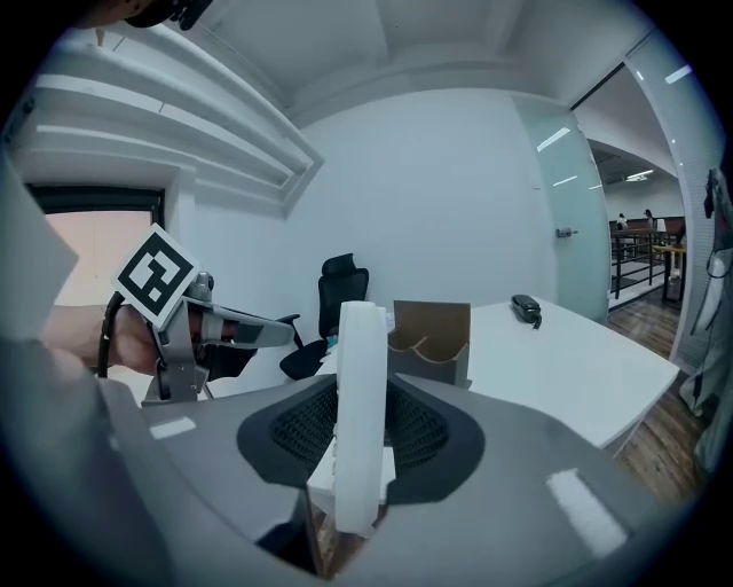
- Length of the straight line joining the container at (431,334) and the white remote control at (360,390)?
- Approximately 24 cm
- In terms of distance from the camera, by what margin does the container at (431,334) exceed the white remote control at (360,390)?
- Approximately 21 cm
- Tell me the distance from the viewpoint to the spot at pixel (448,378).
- Approximately 22 cm
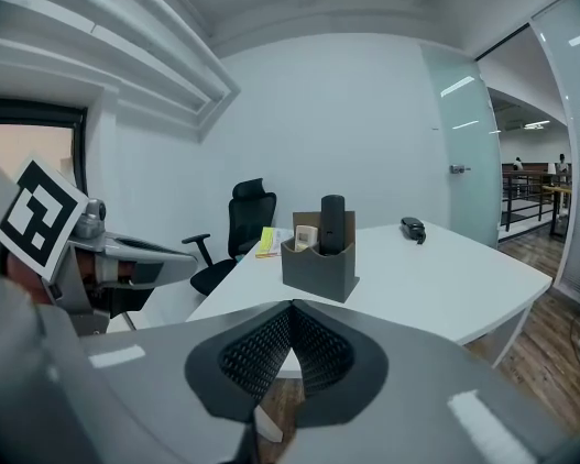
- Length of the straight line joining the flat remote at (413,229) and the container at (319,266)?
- Approximately 40 cm
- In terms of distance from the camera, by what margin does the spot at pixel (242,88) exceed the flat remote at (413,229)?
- Approximately 74 cm
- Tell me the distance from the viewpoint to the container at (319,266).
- Approximately 32 cm
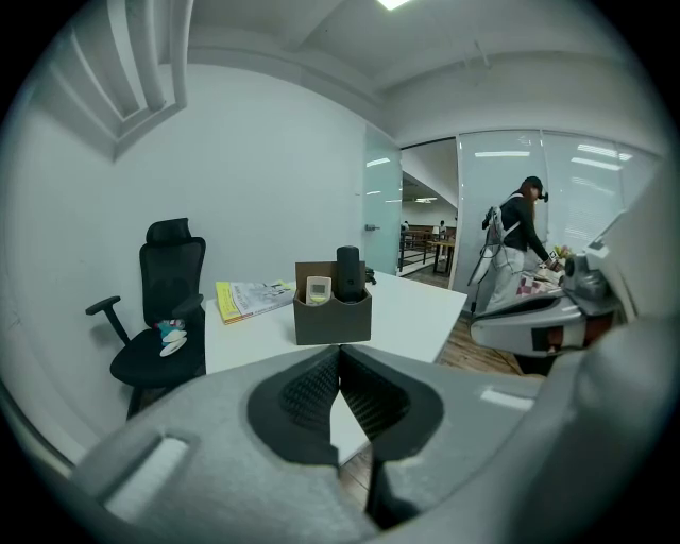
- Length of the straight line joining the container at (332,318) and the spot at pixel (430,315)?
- Approximately 30 cm
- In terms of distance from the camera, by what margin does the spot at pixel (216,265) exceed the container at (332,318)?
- Approximately 70 cm
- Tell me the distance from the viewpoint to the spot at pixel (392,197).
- Approximately 221 cm
